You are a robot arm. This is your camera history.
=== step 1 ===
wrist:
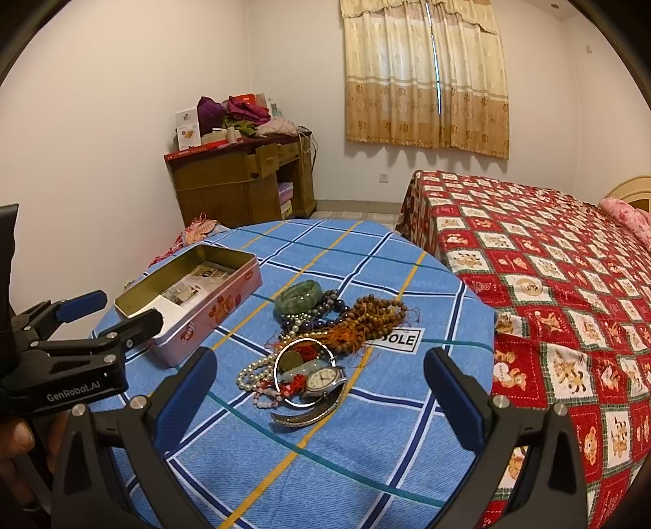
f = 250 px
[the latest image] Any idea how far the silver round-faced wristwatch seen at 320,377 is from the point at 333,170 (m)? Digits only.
2.25
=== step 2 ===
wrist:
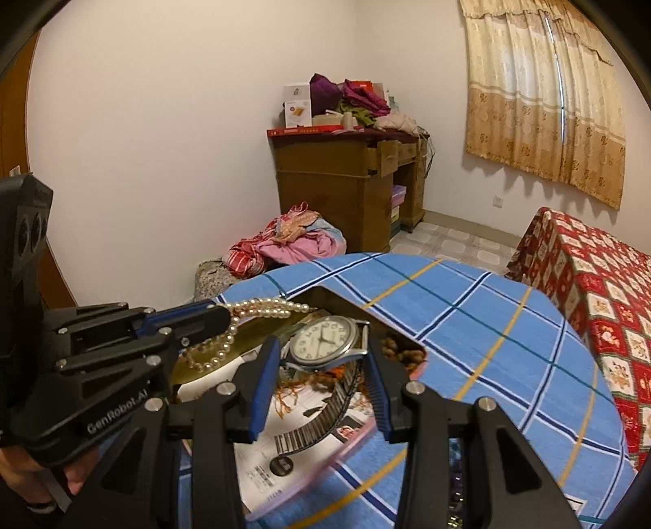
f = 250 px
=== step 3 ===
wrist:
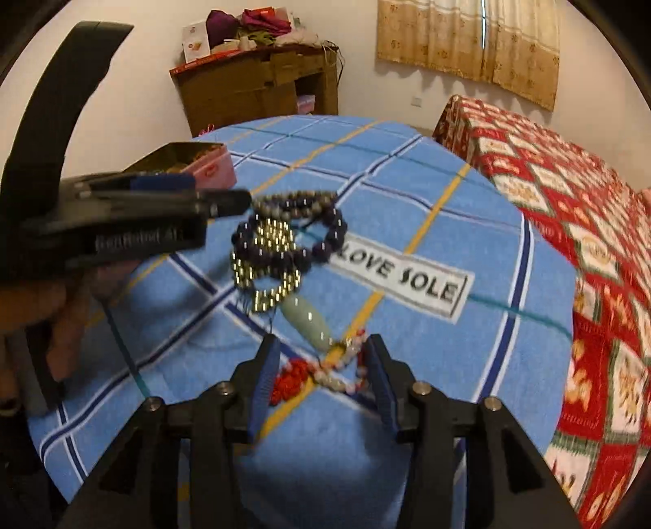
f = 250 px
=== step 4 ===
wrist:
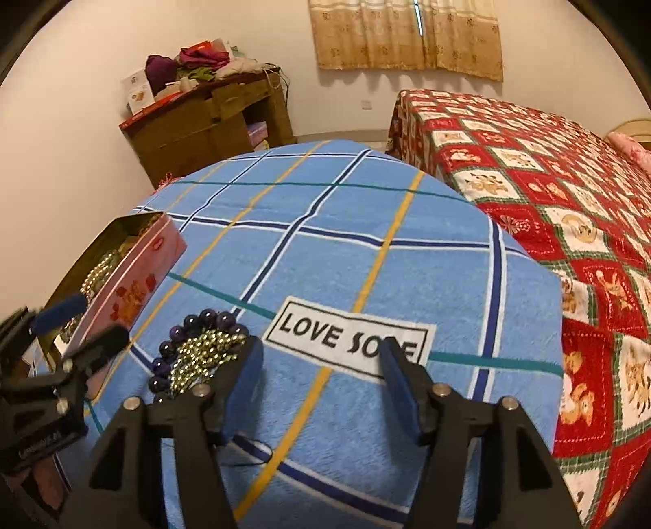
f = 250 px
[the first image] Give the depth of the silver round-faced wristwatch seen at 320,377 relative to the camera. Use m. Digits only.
0.22
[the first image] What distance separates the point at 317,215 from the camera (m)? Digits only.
2.33
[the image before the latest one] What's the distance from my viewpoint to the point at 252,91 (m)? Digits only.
0.91
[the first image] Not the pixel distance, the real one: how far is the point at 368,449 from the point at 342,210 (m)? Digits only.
2.33
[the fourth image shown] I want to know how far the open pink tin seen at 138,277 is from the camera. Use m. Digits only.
0.19
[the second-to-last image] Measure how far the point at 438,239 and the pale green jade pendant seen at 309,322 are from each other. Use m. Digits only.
0.11
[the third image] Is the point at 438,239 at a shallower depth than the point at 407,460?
no
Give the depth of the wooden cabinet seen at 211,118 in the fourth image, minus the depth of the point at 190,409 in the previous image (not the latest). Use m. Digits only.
0.83
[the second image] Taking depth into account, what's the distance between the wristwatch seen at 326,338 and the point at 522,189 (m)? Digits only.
2.17
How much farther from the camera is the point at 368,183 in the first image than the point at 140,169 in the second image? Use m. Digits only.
1.42
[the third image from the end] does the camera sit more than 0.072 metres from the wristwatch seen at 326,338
yes
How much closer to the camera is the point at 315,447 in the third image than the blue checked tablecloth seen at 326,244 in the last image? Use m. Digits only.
0.10
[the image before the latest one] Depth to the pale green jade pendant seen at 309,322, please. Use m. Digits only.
0.14
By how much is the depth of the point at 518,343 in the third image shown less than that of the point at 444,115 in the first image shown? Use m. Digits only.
1.45
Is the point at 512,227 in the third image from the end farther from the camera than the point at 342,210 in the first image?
no
